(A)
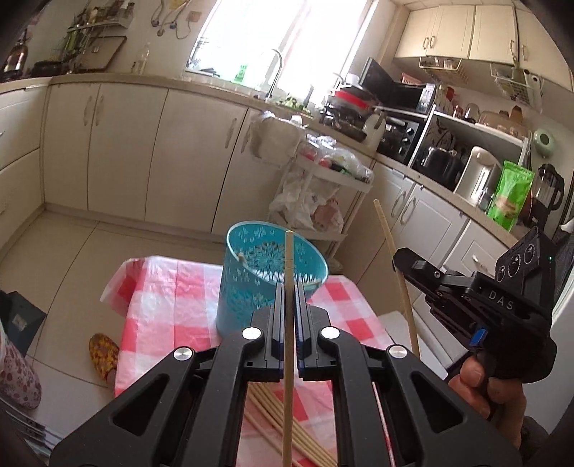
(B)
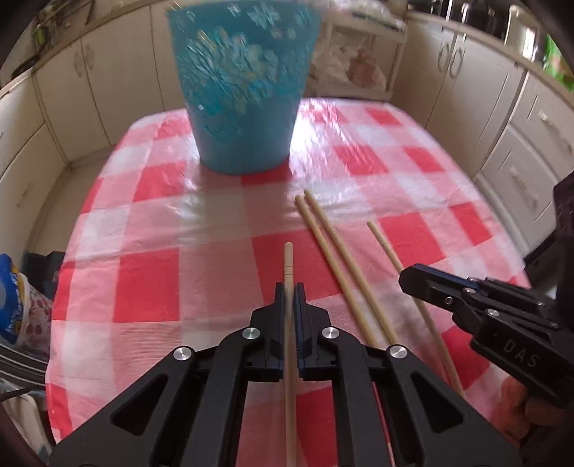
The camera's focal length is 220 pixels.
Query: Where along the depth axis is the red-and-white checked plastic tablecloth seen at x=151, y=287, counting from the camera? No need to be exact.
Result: 13 cm.
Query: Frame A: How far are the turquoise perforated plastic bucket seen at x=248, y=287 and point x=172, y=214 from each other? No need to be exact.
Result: 96 cm.
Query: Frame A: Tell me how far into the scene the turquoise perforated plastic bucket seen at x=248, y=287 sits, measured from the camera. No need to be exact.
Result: 23 cm.
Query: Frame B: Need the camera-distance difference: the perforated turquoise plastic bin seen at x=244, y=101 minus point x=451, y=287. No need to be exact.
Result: 4 cm.
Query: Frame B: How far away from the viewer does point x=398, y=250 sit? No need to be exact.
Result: 17 cm.
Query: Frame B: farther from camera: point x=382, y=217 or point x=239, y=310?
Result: Point x=382, y=217.
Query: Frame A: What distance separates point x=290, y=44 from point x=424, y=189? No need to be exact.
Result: 135 cm.
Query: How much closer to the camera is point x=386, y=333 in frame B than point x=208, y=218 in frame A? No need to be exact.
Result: 96 cm.
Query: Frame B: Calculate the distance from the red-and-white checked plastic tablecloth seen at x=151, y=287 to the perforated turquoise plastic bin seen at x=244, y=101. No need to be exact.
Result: 15 cm.
